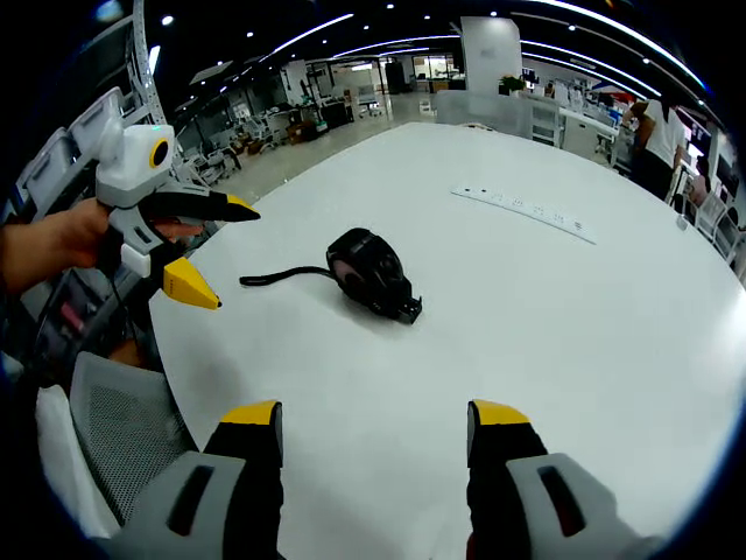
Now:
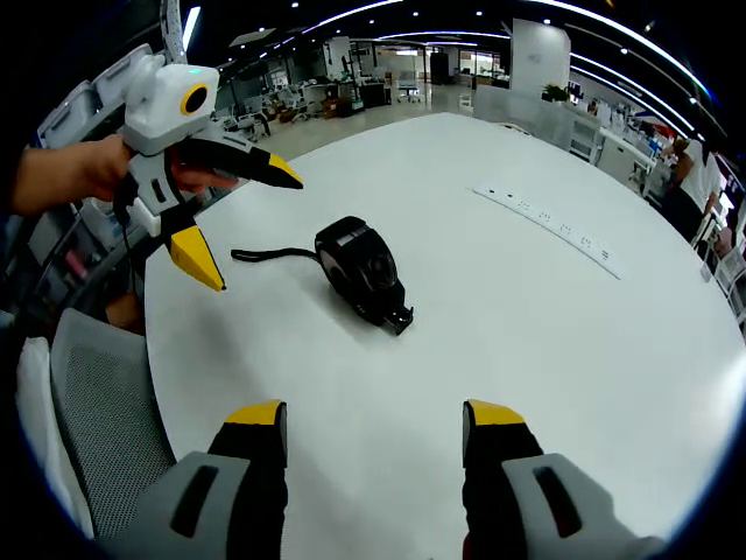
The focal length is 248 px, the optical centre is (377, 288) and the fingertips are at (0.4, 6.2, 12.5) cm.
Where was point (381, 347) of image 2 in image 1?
[397, 337]
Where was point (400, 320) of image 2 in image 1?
[411, 310]
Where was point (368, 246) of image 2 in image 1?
[378, 249]
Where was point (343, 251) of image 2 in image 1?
[357, 257]
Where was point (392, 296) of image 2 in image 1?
[401, 292]
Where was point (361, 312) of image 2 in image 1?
[377, 308]
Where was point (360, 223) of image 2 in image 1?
[366, 232]
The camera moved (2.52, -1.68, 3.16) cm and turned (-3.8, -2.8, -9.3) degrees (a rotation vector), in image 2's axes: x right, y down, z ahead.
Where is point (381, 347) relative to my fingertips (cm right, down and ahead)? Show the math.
Same point in image 1: (397, 337)
Lens distortion: small
Corrected for the turn = (397, 337) rotated by (3.8, 2.8, 9.3) degrees = (402, 324)
Shift in y = 324 - 347 = -23 px
Pixels from centre = 324 - 288 = 36 px
Depth = (focal length * move down - pixels from centre * move ahead) / shift = (248 * (-1.68) - 36 * 3.16) / (-23) = (-416.64 - 113.76) / (-23) = -530.4 / (-23) = 23.1 cm
Right of the camera = (x - centre x) * depth / focal length = (381 - 377) * 23.1 / 248 = 0.4 cm
Down from the camera = (y - centre y) * depth / focal length = (347 - 288) * 23.1 / 248 = 5.5 cm
Offset = (right, down, depth) - fingertips = (0.4, 5.5, 23.1) - (0.4, 6.2, 12.5) = (0.0, -0.7, 10.6) cm
If I closed now, would that point be between the fingertips? no
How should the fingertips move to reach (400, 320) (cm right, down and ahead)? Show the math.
Same point in image 1: (411, 310)
Lens distortion: small
Corrected for the turn = (411, 310) rotated by (3.8, 2.8, 9.3) degrees = (421, 300)
Shift in x = 421 - 400 = 21 px
Pixels from centre = 421 - 377 = 44 px
Depth = (focal length * move right - pixels from centre * move ahead) / shift = (248 * 2.52 - 44 * 3.16) / 21 = (624.96 - 139.04) / 21 = 485.92 / 21 = 23.1 cm
Right of the camera = (x - centre x) * depth / focal length = (400 - 377) * 23.1 / 248 = 2.1 cm
Down from the camera = (y - centre y) * depth / focal length = (320 - 288) * 23.1 / 248 = 3.0 cm
Offset = (right, down, depth) - fingertips = (2.1, 3.0, 23.1) - (0.4, 6.2, 12.5) = (1.7, -3.2, 10.6) cm
If I closed now, would that point be between the fingertips? no
